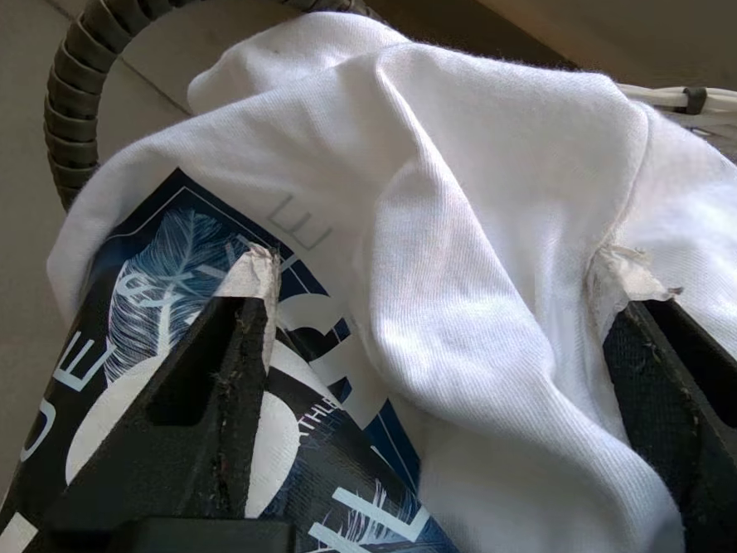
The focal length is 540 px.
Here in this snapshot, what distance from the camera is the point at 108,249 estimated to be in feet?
0.48

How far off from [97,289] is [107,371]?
0.03 m

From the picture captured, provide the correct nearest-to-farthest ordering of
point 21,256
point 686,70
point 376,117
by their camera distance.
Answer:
point 376,117
point 686,70
point 21,256

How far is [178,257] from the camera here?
14.2 cm

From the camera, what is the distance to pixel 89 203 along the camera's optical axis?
5.78 inches

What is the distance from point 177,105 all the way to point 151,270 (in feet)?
1.66

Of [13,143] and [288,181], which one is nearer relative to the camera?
[288,181]

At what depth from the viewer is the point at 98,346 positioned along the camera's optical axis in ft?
0.41

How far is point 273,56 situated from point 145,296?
73 mm

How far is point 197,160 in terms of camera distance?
14.0 centimetres

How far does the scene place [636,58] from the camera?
1.368 ft

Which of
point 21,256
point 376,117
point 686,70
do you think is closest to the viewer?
point 376,117

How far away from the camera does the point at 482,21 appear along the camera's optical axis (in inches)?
20.19

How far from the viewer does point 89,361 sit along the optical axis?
0.12 metres

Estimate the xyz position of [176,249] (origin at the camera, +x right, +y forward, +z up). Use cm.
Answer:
(-4.9, 14.3, 0.7)

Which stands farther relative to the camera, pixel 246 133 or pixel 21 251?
pixel 21 251

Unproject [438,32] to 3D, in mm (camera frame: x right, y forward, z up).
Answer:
(77, 580, 262)

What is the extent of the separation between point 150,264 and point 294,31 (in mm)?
74

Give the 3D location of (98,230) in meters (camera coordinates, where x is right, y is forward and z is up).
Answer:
(-0.073, 0.149, 0.013)

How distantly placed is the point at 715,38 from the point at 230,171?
361 millimetres

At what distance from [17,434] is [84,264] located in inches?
18.45

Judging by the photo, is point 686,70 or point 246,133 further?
point 686,70

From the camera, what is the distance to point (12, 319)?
1.801 feet
